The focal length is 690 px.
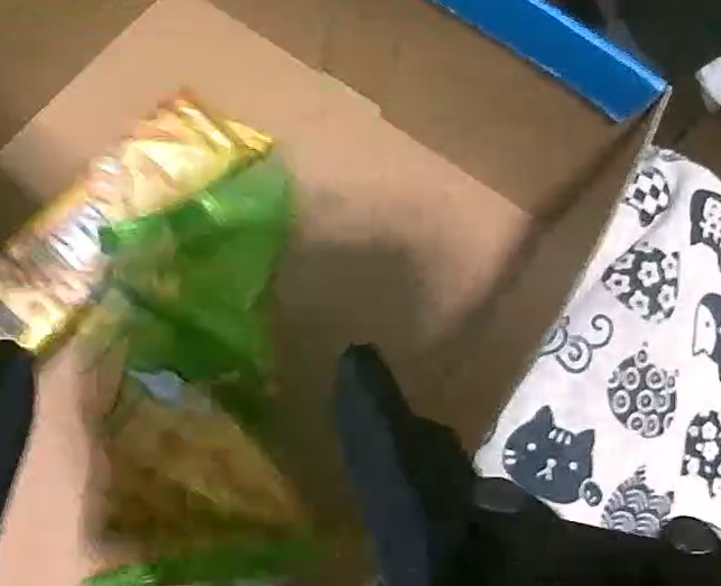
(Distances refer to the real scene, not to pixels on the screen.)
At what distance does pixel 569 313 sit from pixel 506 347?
87mm

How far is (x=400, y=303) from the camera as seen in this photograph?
28.4 centimetres

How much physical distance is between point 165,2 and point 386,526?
29.7cm

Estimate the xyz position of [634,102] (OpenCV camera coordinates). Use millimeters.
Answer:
(90, -56, 204)

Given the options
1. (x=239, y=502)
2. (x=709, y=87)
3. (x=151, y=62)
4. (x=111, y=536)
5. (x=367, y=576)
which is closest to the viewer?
(x=367, y=576)

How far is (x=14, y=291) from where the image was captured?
0.231 m

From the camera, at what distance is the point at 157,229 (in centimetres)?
23.7

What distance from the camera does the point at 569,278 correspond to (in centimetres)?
18.5

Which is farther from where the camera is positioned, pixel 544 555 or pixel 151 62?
pixel 151 62

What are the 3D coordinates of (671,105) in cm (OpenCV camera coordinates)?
(24.0, -12.7, 47.1)

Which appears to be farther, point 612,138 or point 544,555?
point 612,138

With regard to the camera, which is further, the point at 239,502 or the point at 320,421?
the point at 320,421

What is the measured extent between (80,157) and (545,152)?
0.198 metres

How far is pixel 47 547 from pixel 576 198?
0.239 m

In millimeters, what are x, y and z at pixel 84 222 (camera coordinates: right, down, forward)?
(-101, -25, 240)

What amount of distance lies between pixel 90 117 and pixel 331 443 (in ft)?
0.591

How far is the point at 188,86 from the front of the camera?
30.0 centimetres

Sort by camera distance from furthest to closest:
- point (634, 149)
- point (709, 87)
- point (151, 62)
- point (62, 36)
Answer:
1. point (709, 87)
2. point (151, 62)
3. point (62, 36)
4. point (634, 149)

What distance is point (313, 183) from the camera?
0.294 meters

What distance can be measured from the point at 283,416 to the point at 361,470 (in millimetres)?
162

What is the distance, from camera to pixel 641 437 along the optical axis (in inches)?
10.69

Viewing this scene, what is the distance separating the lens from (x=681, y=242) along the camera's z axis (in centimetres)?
29.2

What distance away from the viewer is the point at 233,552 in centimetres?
22.3
